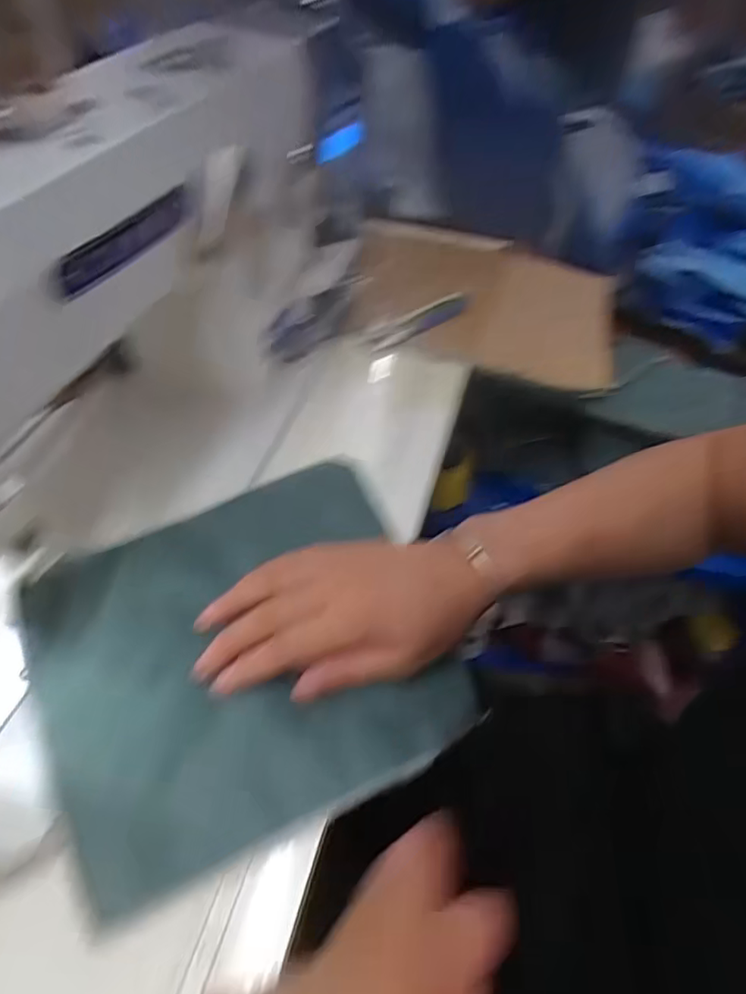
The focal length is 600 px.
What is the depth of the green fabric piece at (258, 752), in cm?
34.6
